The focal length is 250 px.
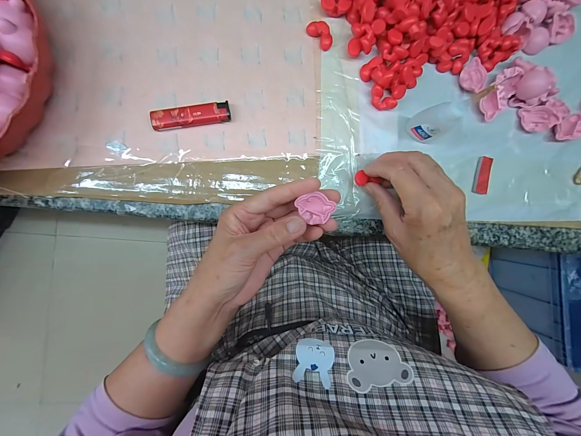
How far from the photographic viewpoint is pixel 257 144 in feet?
0.853

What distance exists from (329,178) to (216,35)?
0.189m

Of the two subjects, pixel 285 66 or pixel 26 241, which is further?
pixel 26 241

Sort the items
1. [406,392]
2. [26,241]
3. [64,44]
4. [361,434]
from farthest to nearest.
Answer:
[26,241], [64,44], [406,392], [361,434]

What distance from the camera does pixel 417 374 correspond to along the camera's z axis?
0.646 ft

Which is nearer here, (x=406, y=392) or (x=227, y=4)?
(x=406, y=392)

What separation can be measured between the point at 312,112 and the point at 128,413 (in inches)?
13.21

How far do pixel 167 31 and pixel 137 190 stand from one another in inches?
6.48

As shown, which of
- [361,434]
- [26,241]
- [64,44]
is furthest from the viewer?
[26,241]

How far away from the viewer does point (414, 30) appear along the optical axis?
244 millimetres

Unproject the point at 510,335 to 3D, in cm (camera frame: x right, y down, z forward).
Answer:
(21.0, 11.2, 23.8)

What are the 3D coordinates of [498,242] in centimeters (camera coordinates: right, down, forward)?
(25.2, 2.9, 30.1)

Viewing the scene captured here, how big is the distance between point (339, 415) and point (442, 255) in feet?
0.485

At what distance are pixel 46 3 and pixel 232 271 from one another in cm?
31.0

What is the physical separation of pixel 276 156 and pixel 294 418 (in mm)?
219

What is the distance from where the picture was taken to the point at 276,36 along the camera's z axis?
26.4 cm

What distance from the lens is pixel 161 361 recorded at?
0.221 metres

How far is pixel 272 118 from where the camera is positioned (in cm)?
26.2

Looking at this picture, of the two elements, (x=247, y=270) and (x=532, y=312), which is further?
(x=532, y=312)

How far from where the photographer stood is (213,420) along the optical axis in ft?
0.542

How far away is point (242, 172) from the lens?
258 mm

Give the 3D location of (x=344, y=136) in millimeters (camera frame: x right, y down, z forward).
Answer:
(59, -88, 267)

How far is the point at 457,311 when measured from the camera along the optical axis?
0.772 ft
